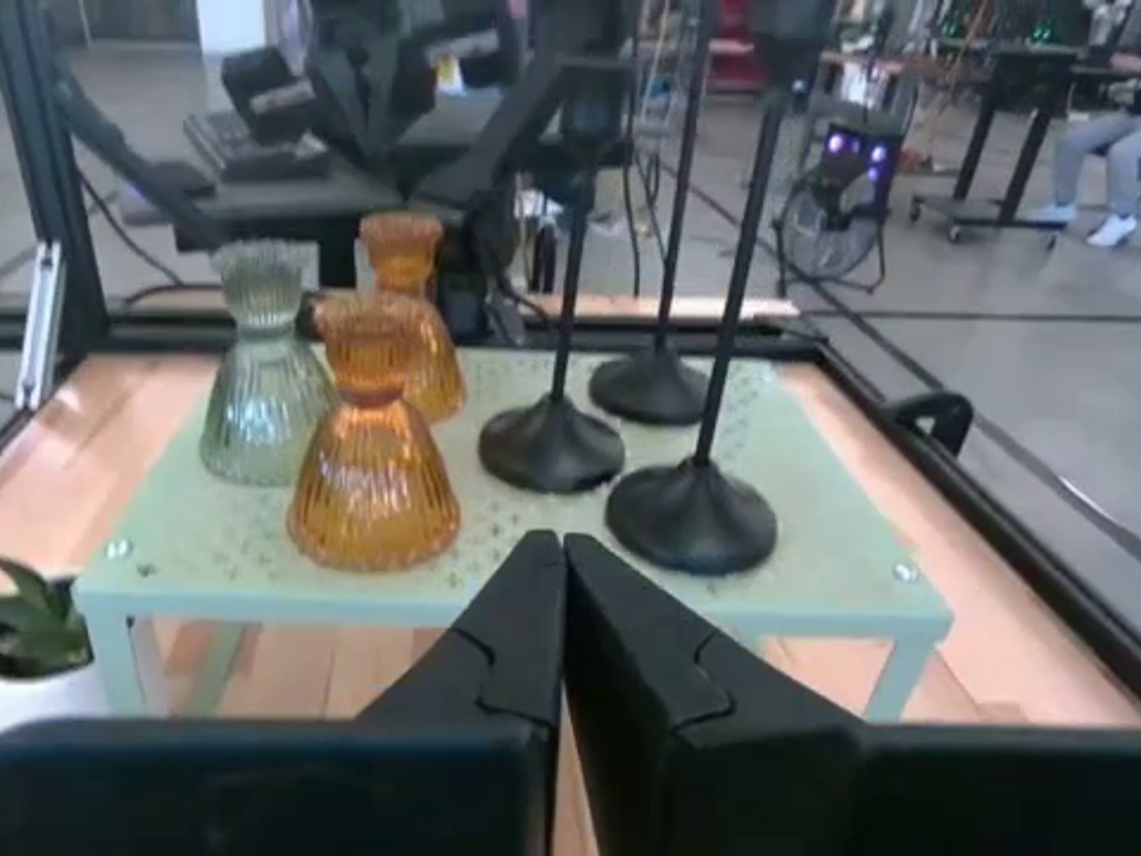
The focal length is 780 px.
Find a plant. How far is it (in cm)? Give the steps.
Pixel: (41, 640)
Endpoints: (11, 658), (49, 584)
Size in pixels = sqrt((49 - 11)^2 + (658 - 584)^2) = 83 px
Real size ≈ 3.4 cm
Depth = focal length * real size / size in pixels = 780 * 3.4 / 83 = 32.0 cm
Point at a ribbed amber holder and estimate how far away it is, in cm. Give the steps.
Pixel: (374, 514)
Endpoints: (365, 570), (408, 314)
Size in pixels = sqrt((408 - 365)^2 + (570 - 314)^2) = 260 px
Real size ≈ 9.4 cm
Depth = focal length * real size / size in pixels = 780 * 9.4 / 260 = 28.2 cm
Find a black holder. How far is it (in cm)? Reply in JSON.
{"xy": [690, 519], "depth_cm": 29.5}
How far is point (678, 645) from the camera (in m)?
0.070
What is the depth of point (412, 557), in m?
0.286
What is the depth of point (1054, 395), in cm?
284.8
